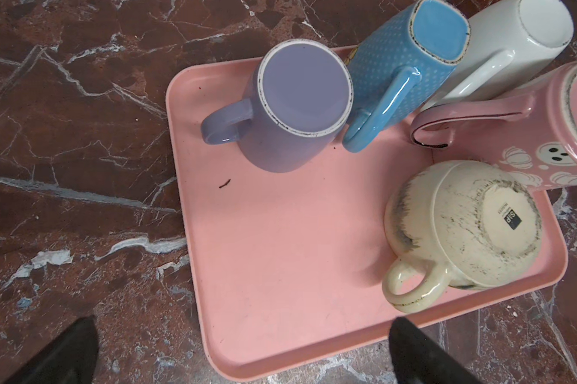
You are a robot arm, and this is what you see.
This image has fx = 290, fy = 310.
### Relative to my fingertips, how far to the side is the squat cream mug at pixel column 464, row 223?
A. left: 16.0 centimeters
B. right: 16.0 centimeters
B. right: 16.0 centimeters

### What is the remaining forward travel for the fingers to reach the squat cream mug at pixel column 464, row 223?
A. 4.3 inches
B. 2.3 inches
A. 4.3 inches

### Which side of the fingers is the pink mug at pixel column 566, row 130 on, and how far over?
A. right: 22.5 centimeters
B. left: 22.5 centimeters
A. right: 22.5 centimeters

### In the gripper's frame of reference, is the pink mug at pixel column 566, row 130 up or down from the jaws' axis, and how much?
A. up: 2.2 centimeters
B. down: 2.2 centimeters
A. up: 2.2 centimeters

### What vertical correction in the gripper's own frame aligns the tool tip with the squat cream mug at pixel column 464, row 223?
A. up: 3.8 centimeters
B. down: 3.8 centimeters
B. down: 3.8 centimeters

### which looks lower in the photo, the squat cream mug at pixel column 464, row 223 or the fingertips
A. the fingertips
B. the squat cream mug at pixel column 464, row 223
A. the fingertips

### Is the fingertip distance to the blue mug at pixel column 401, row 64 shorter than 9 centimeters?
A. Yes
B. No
B. No

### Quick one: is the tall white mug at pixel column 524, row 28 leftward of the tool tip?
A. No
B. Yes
A. No

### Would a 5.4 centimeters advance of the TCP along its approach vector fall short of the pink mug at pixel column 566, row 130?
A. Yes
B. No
A. Yes

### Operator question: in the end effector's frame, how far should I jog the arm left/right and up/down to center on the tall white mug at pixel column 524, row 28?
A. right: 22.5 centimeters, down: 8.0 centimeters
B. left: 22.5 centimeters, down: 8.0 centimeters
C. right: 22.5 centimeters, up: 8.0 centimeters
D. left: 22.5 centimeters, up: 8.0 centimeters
C. right: 22.5 centimeters, up: 8.0 centimeters

